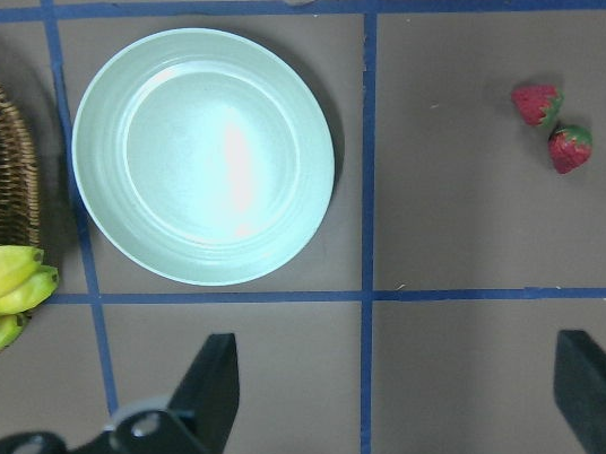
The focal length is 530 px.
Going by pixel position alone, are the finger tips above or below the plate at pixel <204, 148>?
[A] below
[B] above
A
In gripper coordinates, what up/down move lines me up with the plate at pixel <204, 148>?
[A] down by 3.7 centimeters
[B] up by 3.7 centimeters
B
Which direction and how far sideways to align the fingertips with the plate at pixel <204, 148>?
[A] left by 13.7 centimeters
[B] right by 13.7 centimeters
A
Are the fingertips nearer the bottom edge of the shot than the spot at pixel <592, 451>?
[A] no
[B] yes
A
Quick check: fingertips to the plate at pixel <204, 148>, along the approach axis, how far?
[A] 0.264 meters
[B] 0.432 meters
A
